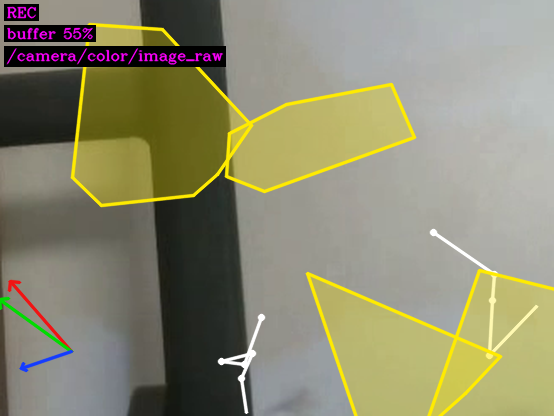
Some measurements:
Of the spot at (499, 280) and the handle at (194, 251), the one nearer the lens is the handle at (194, 251).
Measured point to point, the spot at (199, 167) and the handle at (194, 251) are 0.014 meters apart.
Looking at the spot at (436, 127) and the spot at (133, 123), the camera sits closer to the spot at (133, 123).
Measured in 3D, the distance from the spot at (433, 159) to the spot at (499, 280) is 0.033 meters.
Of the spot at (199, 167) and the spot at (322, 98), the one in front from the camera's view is the spot at (199, 167).
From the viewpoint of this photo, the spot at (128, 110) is 0.171 meters away.
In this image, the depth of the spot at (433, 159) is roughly 0.250 meters.
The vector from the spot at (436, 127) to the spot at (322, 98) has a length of 0.029 meters.
